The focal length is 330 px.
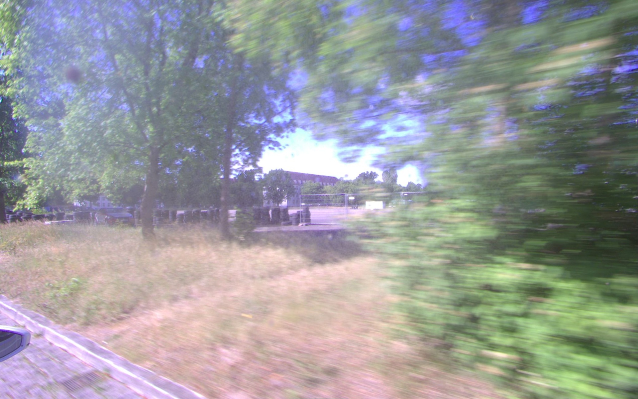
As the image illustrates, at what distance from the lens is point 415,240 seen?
2.73 m

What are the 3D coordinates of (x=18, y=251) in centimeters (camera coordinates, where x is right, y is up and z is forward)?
(-812, -120, 880)

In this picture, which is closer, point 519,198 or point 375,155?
point 519,198

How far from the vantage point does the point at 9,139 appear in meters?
18.2

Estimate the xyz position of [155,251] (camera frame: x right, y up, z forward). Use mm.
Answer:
(-3874, -1039, 7723)

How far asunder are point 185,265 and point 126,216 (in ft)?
66.3

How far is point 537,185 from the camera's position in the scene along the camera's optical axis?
204cm

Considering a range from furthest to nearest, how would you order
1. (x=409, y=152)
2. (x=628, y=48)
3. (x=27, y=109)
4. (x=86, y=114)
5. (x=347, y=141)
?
(x=27, y=109), (x=86, y=114), (x=347, y=141), (x=409, y=152), (x=628, y=48)

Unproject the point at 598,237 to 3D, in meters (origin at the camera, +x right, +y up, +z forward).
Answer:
(2.09, -0.23, 2.44)

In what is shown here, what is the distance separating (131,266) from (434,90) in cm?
690

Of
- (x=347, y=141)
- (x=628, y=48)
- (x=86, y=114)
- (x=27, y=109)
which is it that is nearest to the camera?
(x=628, y=48)

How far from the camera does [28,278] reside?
621 cm

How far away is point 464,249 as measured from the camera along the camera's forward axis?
2768mm

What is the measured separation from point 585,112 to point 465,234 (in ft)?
3.40

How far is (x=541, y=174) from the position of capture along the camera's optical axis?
65.1 inches

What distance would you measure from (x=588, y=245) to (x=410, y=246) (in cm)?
133

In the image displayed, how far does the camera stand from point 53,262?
705 cm

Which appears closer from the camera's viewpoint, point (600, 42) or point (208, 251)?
point (600, 42)

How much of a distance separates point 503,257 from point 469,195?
116 cm

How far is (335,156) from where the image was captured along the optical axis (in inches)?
103

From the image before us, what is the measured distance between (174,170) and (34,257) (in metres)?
5.78

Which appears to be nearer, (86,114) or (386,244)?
(386,244)

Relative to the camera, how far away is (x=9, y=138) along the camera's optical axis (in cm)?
1819
